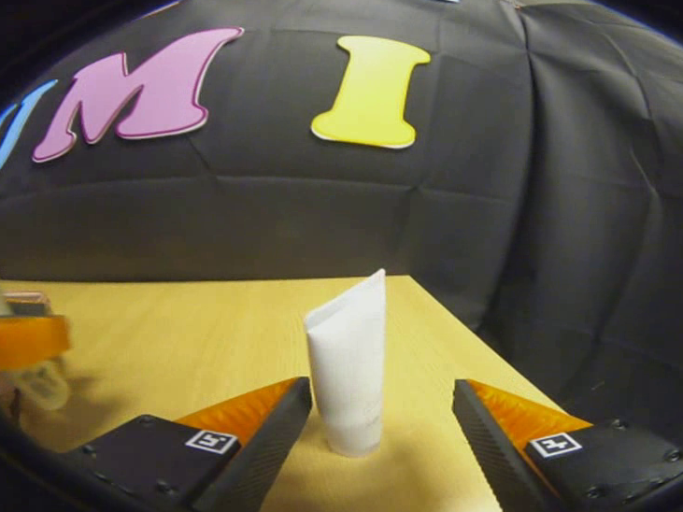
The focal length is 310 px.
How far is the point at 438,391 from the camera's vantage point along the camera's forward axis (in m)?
0.220

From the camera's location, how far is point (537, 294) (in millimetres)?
512

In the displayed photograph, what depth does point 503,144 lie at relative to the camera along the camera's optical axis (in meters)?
0.482

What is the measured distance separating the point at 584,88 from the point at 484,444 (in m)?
0.725

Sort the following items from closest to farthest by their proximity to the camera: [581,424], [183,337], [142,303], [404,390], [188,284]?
[581,424], [404,390], [183,337], [142,303], [188,284]

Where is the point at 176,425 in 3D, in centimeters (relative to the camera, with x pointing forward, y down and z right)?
(7.3, 6.3, -5.9)

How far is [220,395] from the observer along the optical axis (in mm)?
212

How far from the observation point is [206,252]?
444 millimetres

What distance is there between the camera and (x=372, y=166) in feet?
1.463

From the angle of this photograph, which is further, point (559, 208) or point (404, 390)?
point (559, 208)

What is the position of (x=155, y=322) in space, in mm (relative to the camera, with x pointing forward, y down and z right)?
(325, 93, -250)

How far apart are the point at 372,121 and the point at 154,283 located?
18.66 inches

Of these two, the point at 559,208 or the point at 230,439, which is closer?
the point at 230,439

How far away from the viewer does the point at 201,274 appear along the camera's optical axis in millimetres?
458

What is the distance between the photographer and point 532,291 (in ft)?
1.716

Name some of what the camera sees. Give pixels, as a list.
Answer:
- upright white squeeze tube [348,364]

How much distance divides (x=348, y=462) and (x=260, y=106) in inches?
18.76

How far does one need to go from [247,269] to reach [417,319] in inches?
11.21
